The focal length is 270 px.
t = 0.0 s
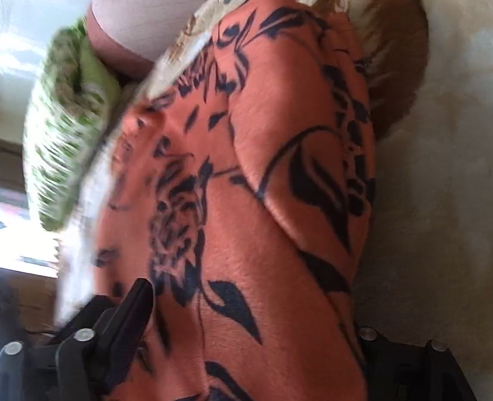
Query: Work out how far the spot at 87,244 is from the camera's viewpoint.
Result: Roughly 42.2 cm.
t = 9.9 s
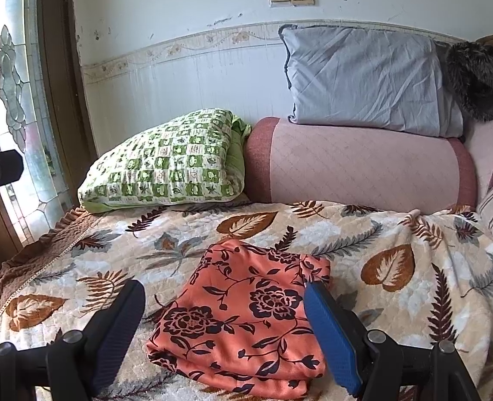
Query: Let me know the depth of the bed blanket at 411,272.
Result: Roughly 45.5 cm.
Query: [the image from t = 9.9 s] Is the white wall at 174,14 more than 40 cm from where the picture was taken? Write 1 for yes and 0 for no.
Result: 1
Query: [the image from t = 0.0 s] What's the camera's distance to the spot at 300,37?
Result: Roughly 8.2 cm.
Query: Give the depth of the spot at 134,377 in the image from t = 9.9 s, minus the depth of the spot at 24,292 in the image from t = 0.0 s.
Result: -49.5 cm.
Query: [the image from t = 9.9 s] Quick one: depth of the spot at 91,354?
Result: Roughly 6.5 cm.
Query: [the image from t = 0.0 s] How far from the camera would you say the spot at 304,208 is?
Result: Roughly 6.7 cm.
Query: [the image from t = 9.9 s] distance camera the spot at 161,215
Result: Roughly 71.5 cm.
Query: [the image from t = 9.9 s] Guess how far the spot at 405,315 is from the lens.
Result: Roughly 36.5 cm.
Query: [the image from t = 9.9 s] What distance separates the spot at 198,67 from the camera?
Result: Roughly 99.6 cm.
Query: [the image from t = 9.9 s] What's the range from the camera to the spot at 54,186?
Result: Roughly 98.5 cm.
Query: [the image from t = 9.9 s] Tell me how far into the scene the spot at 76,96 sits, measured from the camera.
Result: Roughly 103.9 cm.
